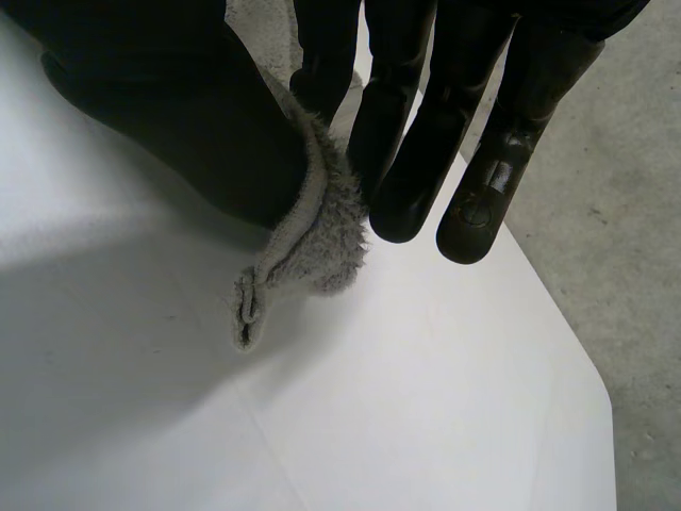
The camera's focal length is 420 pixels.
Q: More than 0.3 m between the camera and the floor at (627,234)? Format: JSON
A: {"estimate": true}
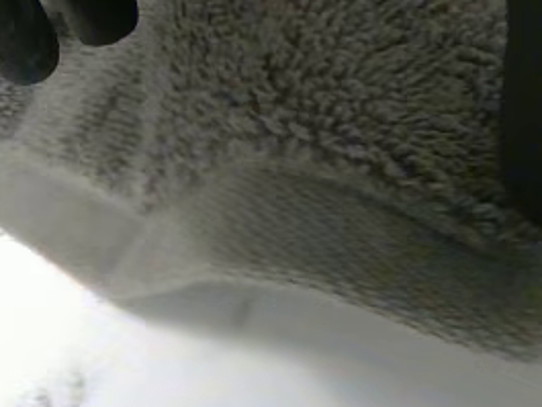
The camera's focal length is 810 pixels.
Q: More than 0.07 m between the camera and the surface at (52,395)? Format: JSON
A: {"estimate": true}
